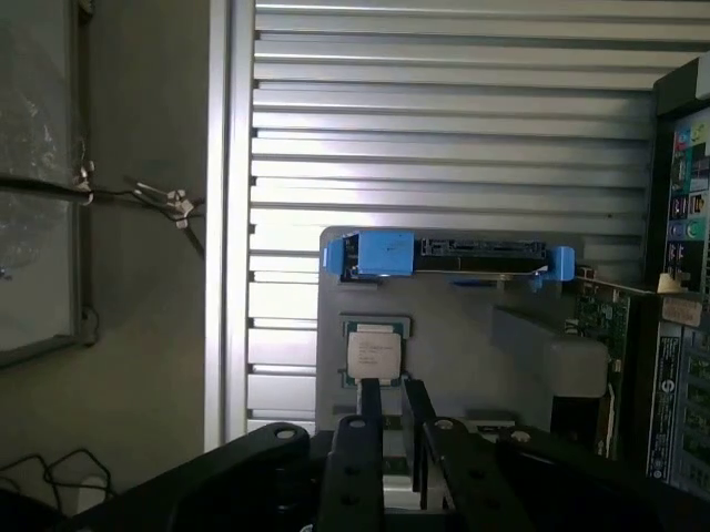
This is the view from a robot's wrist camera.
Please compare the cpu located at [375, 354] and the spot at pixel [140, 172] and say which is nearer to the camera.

the cpu located at [375, 354]

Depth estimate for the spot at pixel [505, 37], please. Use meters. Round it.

0.36 m

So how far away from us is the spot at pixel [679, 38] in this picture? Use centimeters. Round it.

35 cm

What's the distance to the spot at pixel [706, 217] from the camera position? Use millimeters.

304 mm

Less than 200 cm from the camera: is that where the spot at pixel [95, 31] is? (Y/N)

Y

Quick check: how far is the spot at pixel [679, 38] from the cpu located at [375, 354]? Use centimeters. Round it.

36 cm

